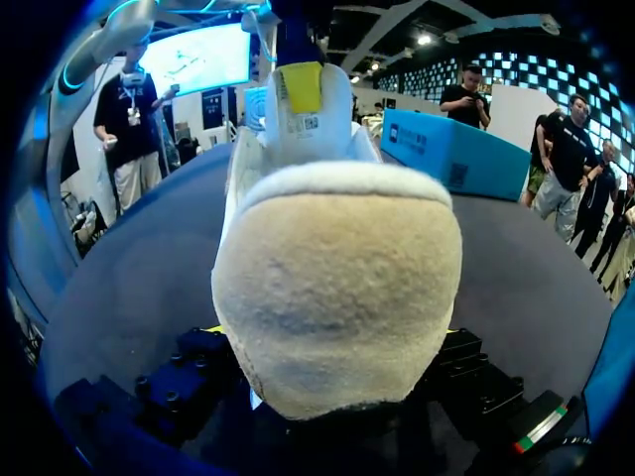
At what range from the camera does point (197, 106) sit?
3.08m

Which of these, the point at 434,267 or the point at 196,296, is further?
the point at 196,296

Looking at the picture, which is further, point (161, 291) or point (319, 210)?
point (161, 291)

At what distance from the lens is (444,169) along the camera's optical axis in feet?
1.08

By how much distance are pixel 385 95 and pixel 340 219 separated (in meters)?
6.10

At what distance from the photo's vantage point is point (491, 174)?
329 mm

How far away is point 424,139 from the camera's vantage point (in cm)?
37.1

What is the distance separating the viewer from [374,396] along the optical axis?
0.05 m

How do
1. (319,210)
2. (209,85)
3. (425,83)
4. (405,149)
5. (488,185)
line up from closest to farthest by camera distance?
(319,210)
(488,185)
(405,149)
(209,85)
(425,83)

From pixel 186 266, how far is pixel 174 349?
93mm

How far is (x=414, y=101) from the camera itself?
14.144 ft

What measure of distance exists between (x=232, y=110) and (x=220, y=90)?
0.88 metres

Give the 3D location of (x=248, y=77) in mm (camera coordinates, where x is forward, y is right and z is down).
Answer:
(1256, -701, -1415)

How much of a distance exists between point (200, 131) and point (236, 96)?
1.08 meters

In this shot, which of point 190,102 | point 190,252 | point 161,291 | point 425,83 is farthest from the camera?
point 425,83

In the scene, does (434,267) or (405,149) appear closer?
(434,267)

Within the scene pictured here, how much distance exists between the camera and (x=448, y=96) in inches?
50.48

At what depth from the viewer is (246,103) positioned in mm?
2460

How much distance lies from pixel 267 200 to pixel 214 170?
490 millimetres

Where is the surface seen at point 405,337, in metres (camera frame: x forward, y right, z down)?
(0.051, 0.020, 0.026)

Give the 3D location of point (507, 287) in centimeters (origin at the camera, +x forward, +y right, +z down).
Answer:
(16.1, 19.0, 4.6)

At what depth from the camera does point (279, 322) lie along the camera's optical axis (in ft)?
0.16

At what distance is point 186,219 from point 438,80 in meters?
6.27
